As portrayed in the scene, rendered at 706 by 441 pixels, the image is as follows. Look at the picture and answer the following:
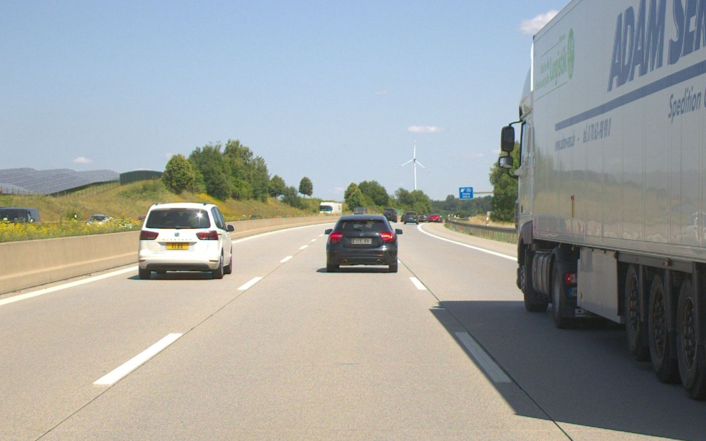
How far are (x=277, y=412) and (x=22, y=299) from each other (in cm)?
1577

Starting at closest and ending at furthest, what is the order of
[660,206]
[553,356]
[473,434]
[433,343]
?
[473,434] → [660,206] → [553,356] → [433,343]

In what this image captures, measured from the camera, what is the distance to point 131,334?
2002 centimetres

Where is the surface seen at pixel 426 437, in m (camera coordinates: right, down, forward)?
(0.49, 1.44, 11.09)

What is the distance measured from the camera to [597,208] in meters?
18.3

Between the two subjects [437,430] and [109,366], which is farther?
[109,366]

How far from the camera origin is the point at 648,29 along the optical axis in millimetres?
15338

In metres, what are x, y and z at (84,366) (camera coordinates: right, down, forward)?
(-2.57, 1.39, 15.95)

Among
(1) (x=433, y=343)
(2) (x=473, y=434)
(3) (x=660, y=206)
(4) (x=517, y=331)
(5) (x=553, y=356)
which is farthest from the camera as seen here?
(4) (x=517, y=331)

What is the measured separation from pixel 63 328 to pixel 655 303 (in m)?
8.64

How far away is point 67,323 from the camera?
21645 millimetres

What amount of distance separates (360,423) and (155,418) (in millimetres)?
1502

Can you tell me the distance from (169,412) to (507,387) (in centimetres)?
327

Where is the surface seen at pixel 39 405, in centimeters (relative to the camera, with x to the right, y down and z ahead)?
(-242, 142, 1283)

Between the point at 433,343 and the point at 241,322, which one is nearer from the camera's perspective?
the point at 433,343

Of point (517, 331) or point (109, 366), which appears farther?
point (517, 331)

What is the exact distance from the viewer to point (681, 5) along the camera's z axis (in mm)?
13659

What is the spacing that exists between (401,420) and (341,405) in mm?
1034

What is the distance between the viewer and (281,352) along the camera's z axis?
17734 millimetres

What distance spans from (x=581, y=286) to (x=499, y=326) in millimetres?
1415

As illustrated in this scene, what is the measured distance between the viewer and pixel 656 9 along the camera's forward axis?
14.7 m

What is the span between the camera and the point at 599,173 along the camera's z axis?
59.8 feet

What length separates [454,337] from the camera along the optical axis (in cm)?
1951
